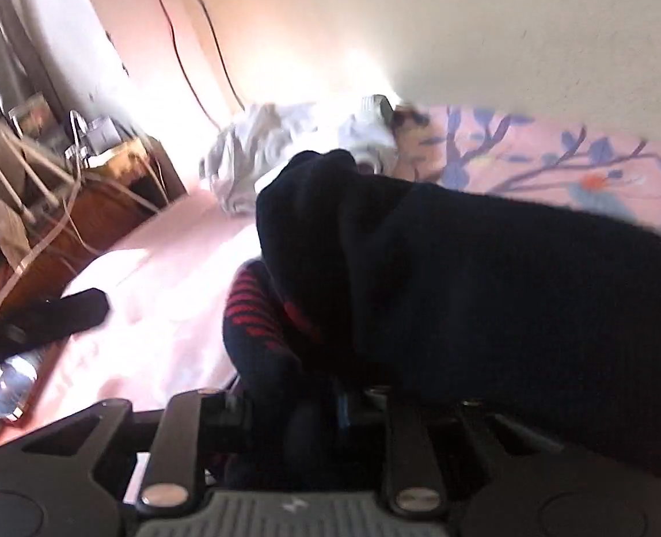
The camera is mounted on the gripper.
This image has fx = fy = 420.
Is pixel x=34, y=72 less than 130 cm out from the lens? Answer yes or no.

yes

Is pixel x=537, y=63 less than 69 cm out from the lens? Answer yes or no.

yes

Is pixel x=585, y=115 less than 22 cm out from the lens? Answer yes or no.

no

